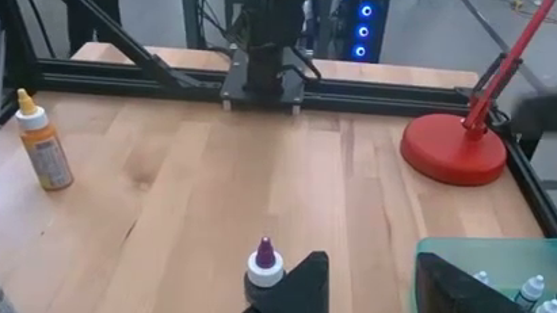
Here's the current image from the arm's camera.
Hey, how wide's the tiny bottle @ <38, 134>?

Close to 3.3 cm.

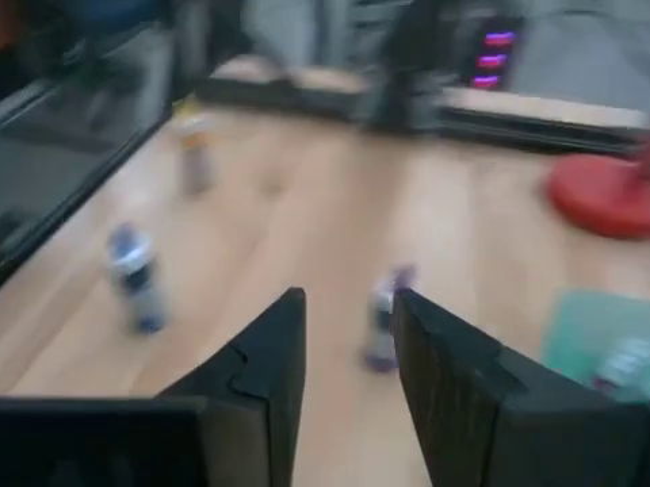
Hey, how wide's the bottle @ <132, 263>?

Close to 2.9 cm.

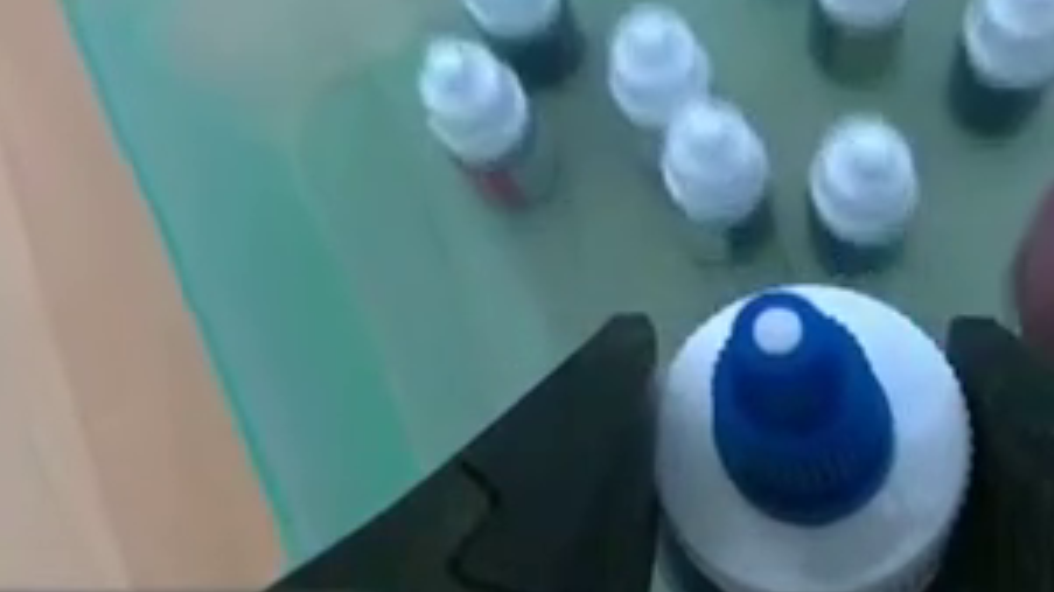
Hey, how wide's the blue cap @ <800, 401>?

Close to 1.3 cm.

